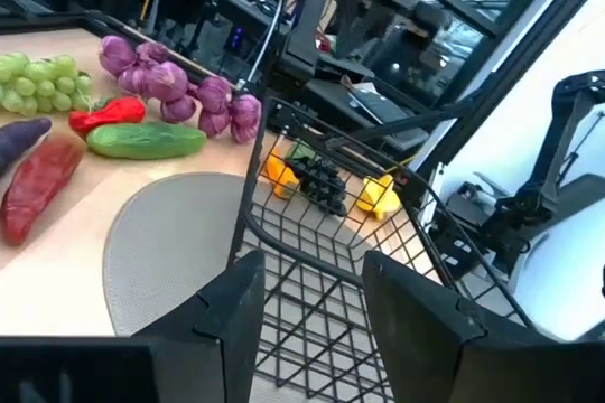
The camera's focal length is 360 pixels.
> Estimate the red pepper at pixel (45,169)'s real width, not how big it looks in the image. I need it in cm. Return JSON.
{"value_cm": 3.4}
